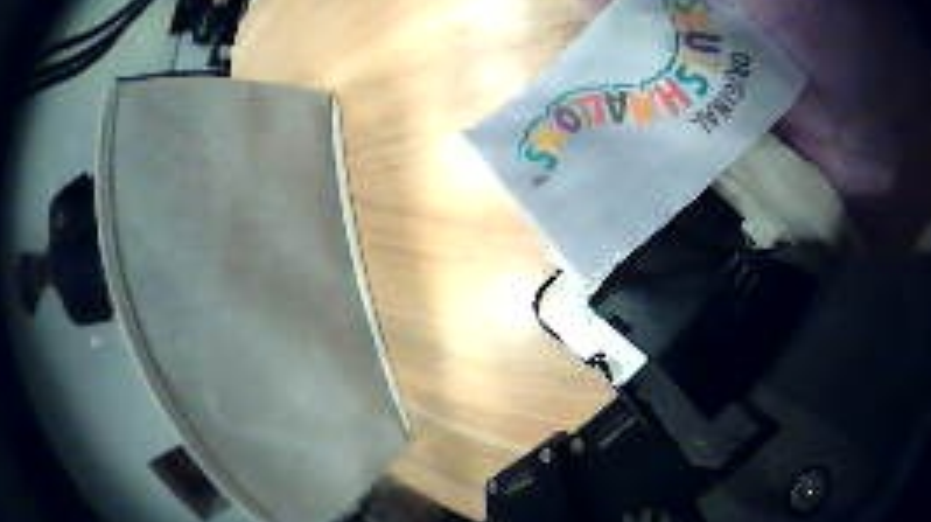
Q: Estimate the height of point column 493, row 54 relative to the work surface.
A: 0.0 in
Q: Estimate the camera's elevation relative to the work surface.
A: 4.5 in
